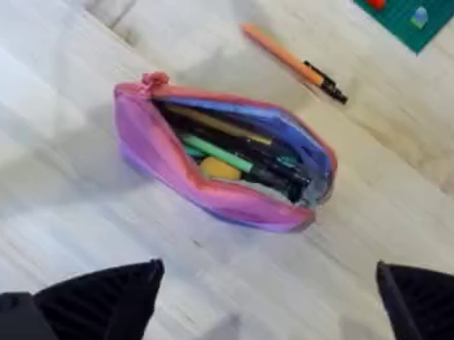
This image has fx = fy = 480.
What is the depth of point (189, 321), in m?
0.48
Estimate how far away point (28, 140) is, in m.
0.50
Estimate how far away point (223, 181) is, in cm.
47.0
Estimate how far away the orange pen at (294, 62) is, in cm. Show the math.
Physical span ~ 14.3 cm
Opposite edges: (241, 25), (347, 98)
Apparent span = sqrt((347 - 241)**2 + (98 - 25)**2) = 129 px
Depth = focal length * physical span / apparent span = 480 * 14.3 / 129 = 53.2 cm
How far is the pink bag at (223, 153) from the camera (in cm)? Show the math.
Physical span ~ 21.7 cm
Opposite edges: (117, 123), (332, 185)
Apparent span = sqrt((332 - 117)**2 + (185 - 123)**2) = 224 px
Depth = focal length * physical span / apparent span = 480 * 21.7 / 224 = 46.5 cm
